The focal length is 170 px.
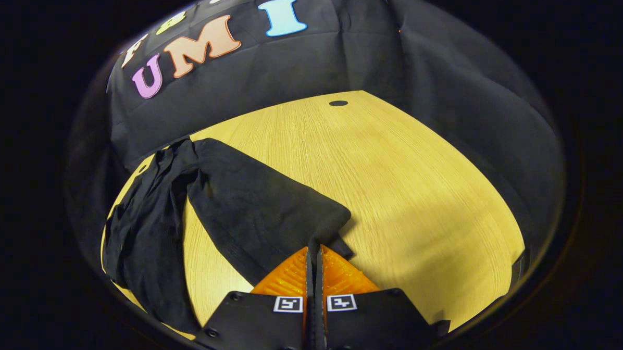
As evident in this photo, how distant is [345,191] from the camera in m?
0.193

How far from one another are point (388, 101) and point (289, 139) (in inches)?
22.72

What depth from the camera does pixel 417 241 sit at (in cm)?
13.1

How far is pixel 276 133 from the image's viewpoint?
13.94 inches

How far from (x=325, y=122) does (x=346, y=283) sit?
34.2 cm

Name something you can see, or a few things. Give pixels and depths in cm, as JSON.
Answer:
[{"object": "yellow wooden table", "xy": [396, 186], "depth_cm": 18.9}]

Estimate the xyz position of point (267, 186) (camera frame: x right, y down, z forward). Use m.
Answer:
(-0.057, 0.016, 0.219)

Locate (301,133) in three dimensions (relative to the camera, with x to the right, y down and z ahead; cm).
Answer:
(-1.9, -9.5, 33.2)

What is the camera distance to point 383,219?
6.23 inches

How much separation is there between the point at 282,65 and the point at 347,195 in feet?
2.113

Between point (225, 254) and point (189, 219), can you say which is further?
point (189, 219)

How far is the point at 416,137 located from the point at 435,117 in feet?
1.681

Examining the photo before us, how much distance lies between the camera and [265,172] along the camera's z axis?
0.241m

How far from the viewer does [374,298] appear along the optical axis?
0.058 m

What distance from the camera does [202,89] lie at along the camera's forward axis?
55.9cm

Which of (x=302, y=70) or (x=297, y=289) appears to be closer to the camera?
(x=297, y=289)

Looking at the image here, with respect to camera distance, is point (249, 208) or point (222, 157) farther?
point (222, 157)

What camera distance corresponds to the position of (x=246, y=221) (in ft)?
0.584
